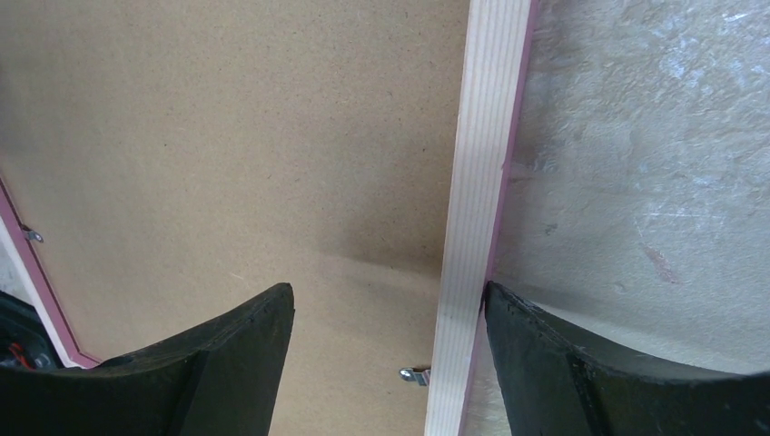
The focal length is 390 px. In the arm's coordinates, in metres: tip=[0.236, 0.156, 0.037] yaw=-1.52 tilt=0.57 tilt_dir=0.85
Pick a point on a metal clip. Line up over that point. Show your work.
Metal clip: pixel (409, 374)
Where the gripper would land: (402, 267)
Offset right in the image ≈ 0.004 m
Offset up in the image ≈ -0.060 m
Image right, in the arm's axes = (cos(yaw), sin(yaw)) = (cos(-1.52), sin(-1.52)) = (0.051, -0.999)
Image up, in the arm's axes = (-sin(yaw), cos(yaw)) = (0.999, 0.051)
Move = offset right · image right + offset up · image up = 0.004 · (0.051, -0.999) + (-0.060) · (0.999, 0.051) = (-0.060, -0.007) m
Target = tip + move = (0.236, 0.156) + (-0.060, -0.007) = (0.176, 0.149) m
Length of the move = √((-0.060)² + (-0.007)²) = 0.060 m
Already lined up (within 0.02 m)? 0.060 ≥ 0.02, so no
